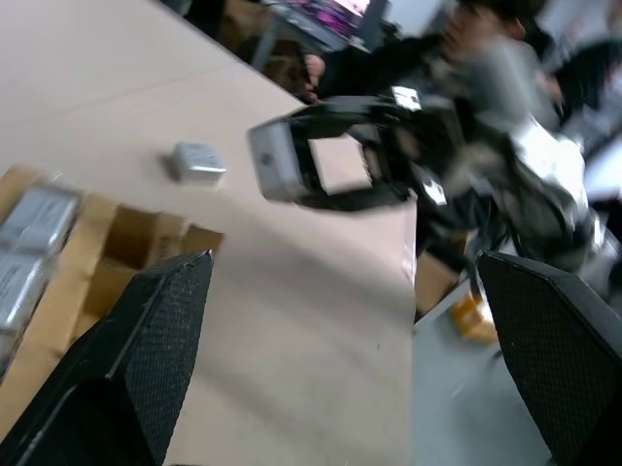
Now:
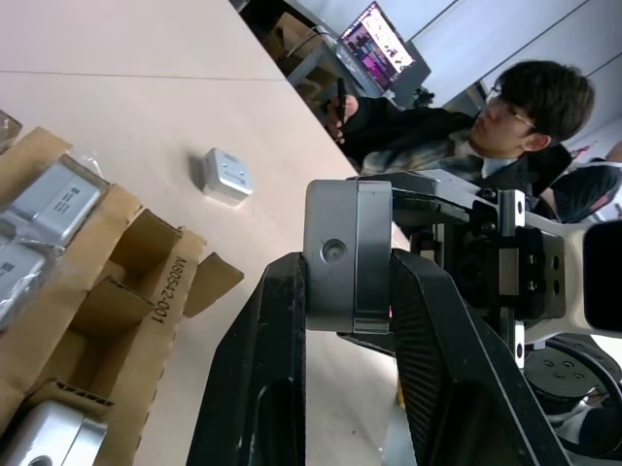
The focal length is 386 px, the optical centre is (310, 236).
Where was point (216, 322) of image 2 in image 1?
[220, 285]
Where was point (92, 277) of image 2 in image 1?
[91, 267]
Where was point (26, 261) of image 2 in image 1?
[28, 262]
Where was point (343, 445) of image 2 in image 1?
[370, 359]
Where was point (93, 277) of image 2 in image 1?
[92, 267]
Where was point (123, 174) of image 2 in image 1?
[103, 187]
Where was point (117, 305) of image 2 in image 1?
[116, 283]
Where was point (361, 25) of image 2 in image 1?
out of view
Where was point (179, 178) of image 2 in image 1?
[154, 177]
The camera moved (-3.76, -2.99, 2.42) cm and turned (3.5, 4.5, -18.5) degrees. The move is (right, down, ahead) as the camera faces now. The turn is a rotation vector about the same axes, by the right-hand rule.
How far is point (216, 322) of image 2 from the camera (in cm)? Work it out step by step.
Match in image 1: (220, 285)
Lens distortion: small
Without the rotation = (220, 285) rotated by (-3.5, -4.5, 18.5) degrees = (172, 273)
Shift in y = 273 - 322 = -49 px
Pixels from centre = 273 - 236 = 37 px
Depth = (focal length × move down - pixels from centre × move ahead) / shift = (386 × (-2.99) - 37 × 2.42) / (-49) = (-1154.14 - 89.54) / (-49) = -1243.68 / (-49) = 25.4 cm
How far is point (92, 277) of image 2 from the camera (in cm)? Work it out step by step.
Match in image 1: (91, 267)
Lens distortion: small
Without the rotation = (91, 267) rotated by (-3.5, -4.5, 18.5) degrees = (47, 213)
Shift in y = 213 - 277 = -64 px
Pixels from centre = 213 - 236 = -23 px
Depth = (focal length × move down - pixels from centre × move ahead) / shift = (386 × (-2.99) - (-23) × 2.42) / (-64) = (-1154.14 - (-55.66)) / (-64) = -1098.48 / (-64) = 17.2 cm
